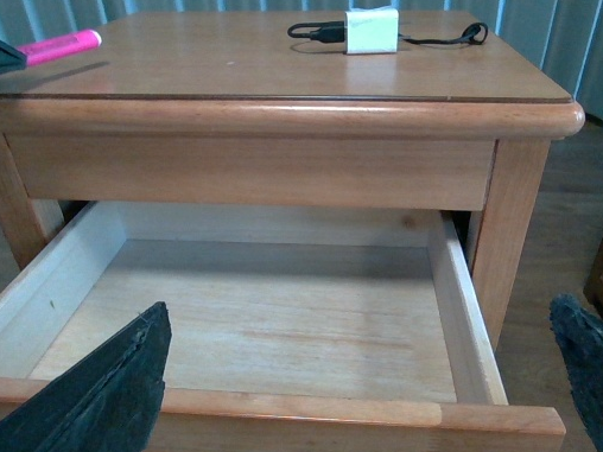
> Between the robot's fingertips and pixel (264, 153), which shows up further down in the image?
The robot's fingertips.
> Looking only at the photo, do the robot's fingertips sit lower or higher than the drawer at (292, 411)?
Higher.
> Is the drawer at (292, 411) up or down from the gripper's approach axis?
down
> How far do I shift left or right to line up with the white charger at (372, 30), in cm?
4.2 right
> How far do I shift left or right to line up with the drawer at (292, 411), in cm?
2.0 left
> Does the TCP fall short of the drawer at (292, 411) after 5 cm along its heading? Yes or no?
Yes.
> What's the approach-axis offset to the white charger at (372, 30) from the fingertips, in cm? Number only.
38.7
